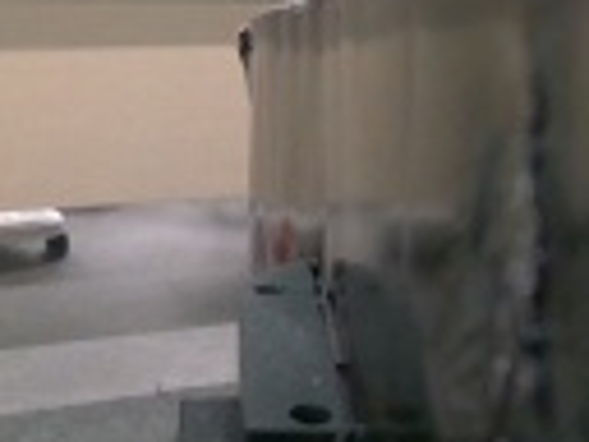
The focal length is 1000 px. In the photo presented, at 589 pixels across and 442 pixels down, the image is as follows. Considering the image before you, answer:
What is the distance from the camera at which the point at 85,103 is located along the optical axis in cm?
150.3

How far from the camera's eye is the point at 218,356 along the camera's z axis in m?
1.799

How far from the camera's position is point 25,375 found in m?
1.666

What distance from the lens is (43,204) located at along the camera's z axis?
1.545 m

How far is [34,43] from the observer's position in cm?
143.4

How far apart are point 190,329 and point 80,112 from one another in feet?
1.769

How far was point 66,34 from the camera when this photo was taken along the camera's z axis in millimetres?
1448

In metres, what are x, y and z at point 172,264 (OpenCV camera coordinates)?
(-0.263, 0.095, 2.120)

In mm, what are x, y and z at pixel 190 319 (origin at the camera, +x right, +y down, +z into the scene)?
(-201, 191, 1905)

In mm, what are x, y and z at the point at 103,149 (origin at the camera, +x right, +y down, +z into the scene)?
(-298, -109, 1545)

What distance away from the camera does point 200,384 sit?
1706 millimetres

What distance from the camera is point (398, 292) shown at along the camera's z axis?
0.087 metres

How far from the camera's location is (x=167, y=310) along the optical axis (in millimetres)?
1934
